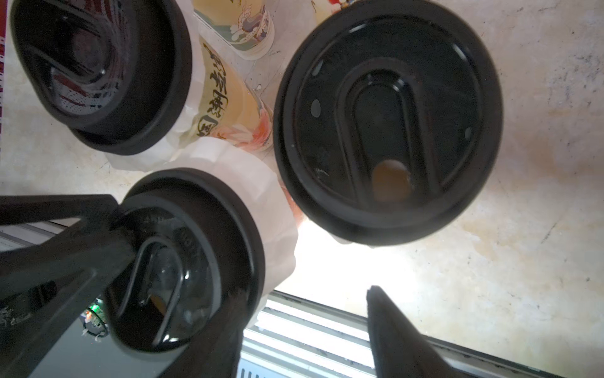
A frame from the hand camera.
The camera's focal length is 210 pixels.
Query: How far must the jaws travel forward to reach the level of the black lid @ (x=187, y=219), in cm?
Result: 0.8 centimeters.
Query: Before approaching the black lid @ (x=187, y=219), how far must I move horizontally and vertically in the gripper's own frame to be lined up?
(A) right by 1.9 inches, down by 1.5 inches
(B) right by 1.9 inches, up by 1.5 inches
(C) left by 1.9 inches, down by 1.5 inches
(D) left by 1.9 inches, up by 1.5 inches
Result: (D)
